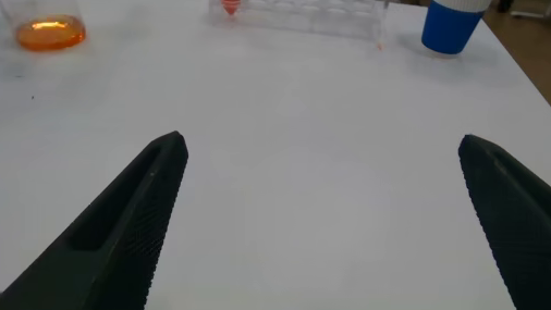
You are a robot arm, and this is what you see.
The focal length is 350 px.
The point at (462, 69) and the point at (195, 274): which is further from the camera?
the point at (462, 69)
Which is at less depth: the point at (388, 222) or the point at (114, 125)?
the point at (388, 222)
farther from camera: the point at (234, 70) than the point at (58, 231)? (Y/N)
Y
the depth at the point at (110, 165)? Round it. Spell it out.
thirty-one centimetres
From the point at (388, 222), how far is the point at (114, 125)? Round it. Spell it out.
twenty-six centimetres
